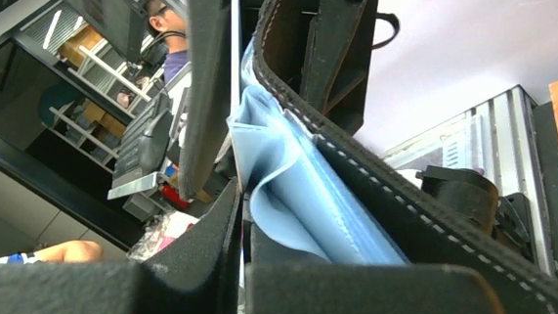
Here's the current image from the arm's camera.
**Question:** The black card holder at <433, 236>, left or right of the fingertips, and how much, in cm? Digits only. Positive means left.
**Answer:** -3.7

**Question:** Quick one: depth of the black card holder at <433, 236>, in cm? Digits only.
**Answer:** 7.8

